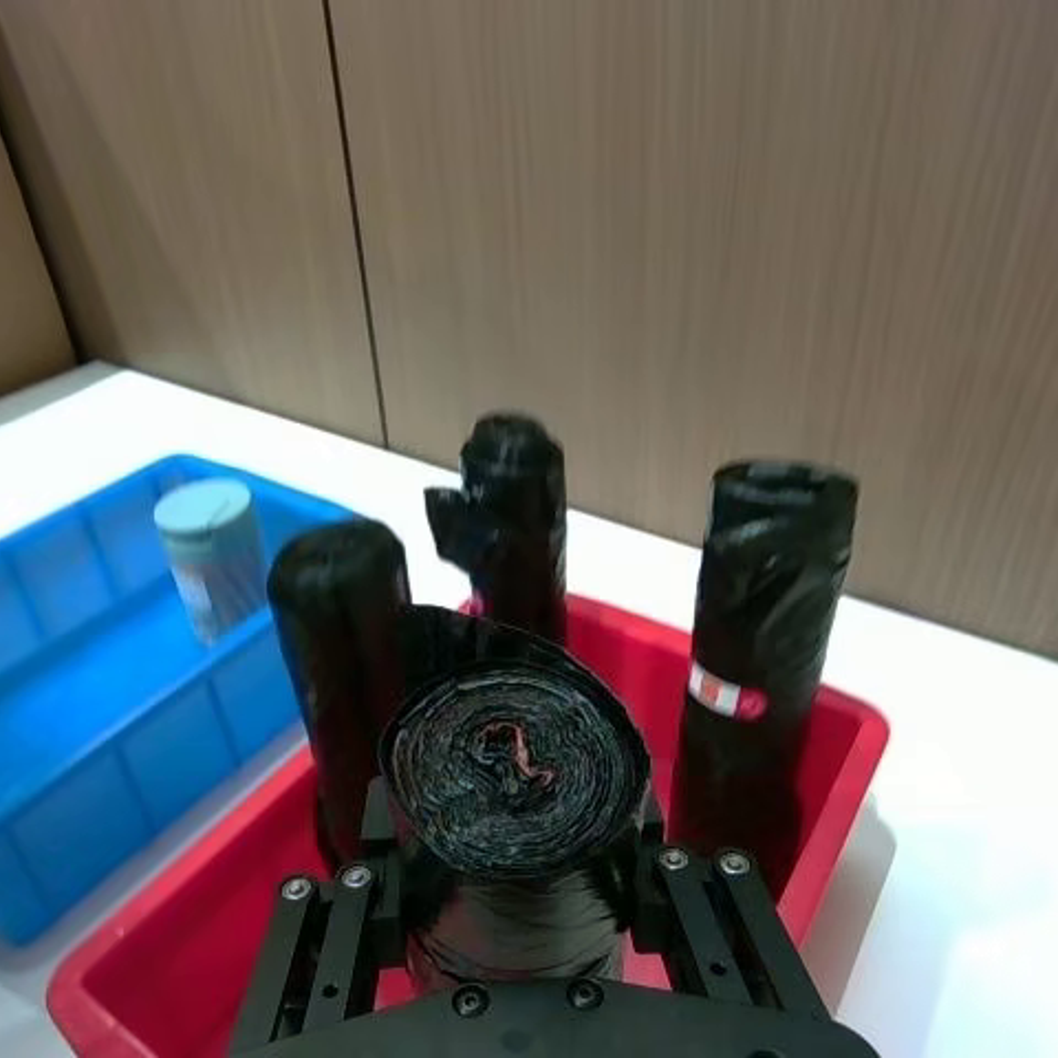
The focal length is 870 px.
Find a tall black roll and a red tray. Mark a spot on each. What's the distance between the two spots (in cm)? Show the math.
Tall black roll: at (774, 560), depth ~ 26.3 cm
Red tray: at (153, 986), depth ~ 26.8 cm
Difference in the image plane ~ 23.3 cm
Depth difference = 26.8 - 26.3 = 0.5 cm
Straight-line distance = sqrt(difference in the image plane**2 + depth difference**2) = sqrt(23.3**2 + 0.5**2) = 23.3 cm
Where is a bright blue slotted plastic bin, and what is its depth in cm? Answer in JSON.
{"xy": [25, 710], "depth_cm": 43.9}
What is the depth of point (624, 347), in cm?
49.6
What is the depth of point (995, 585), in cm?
43.4
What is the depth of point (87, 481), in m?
0.647
